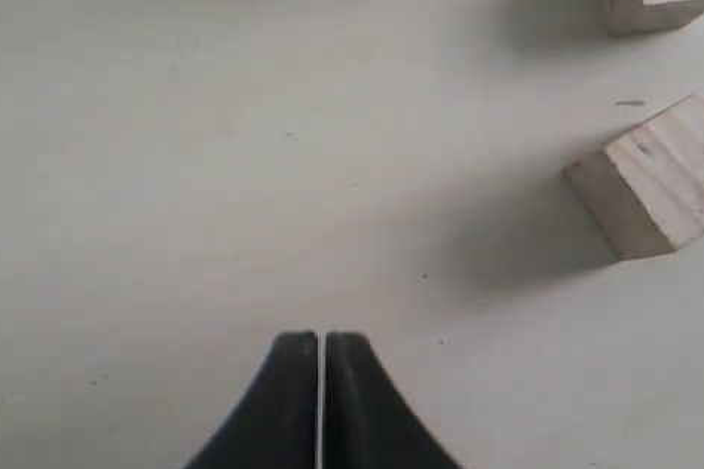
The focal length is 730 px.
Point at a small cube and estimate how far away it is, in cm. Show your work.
Location: (676, 177)
Edges: (637, 128), (700, 236)
Size in the image = √((700 - 637)² + (236 - 128)²) = 125 px
True size ≈ 4.9 cm
Depth = focal length · true size / size in the image = 730 · 4.9 / 125 = 28.6 cm
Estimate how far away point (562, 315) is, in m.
0.334
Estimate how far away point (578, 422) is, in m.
0.327
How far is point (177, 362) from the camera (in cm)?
33.0
